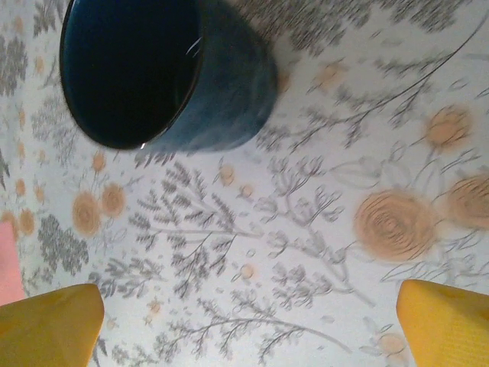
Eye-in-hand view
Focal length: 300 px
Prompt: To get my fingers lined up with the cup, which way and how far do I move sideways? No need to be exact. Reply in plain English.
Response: Close to 5cm left.

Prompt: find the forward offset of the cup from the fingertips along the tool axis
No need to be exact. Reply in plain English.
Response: That'd be 14cm.

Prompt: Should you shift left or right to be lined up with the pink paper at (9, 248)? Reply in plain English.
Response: left

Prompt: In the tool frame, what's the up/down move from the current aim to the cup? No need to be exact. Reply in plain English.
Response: Nudge it 5cm up.

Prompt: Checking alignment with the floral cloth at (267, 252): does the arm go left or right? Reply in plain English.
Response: I'm going with right.

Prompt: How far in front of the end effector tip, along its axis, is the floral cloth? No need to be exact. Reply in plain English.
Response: Still 9cm.

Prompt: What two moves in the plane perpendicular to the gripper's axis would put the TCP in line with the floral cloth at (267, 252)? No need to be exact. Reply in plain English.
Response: Go 1cm right and 5cm down.

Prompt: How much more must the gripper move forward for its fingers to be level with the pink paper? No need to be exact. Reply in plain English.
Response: It's 22cm.

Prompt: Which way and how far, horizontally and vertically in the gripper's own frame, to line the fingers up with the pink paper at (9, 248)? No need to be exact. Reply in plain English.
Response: The gripper should go 28cm left and 15cm down.

